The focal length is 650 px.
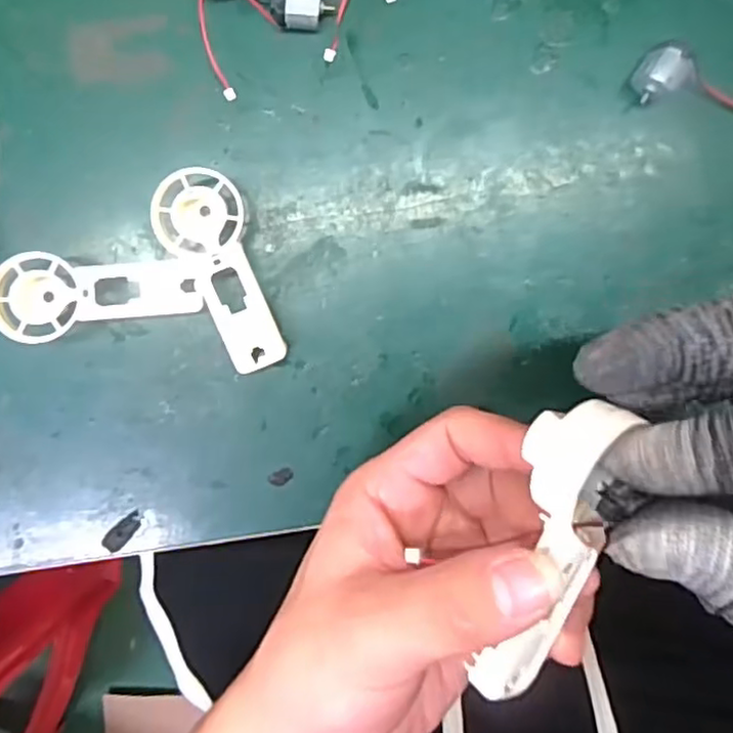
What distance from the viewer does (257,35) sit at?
285 millimetres

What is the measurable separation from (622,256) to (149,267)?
0.708 feet

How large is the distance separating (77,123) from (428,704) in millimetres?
293

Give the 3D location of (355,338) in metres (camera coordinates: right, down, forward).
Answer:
(-0.006, -0.016, 0.309)

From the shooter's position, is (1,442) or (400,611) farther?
(1,442)

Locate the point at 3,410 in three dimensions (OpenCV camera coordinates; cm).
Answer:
(-17.8, 1.9, 30.7)

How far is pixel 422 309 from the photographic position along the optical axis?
1.003 ft

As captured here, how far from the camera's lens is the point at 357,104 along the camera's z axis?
11.50 inches

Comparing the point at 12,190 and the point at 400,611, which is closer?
the point at 400,611

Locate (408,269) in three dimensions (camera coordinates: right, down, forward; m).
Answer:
(0.019, -0.048, 0.303)

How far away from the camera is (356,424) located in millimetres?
313

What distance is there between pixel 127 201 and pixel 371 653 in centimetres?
21.8

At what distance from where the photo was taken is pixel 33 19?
0.281m

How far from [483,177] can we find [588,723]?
0.975ft

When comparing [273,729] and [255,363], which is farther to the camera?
[255,363]

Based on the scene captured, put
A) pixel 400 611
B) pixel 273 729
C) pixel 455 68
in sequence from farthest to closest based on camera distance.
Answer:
pixel 455 68 > pixel 273 729 > pixel 400 611

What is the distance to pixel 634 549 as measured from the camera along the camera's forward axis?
199 mm

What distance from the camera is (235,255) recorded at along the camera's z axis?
0.919ft

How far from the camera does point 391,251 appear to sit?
0.990 feet

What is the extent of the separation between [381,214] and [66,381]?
172mm

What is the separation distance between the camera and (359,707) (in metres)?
0.233

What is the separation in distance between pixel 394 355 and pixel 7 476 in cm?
19.6

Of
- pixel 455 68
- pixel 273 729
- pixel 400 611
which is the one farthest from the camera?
pixel 455 68
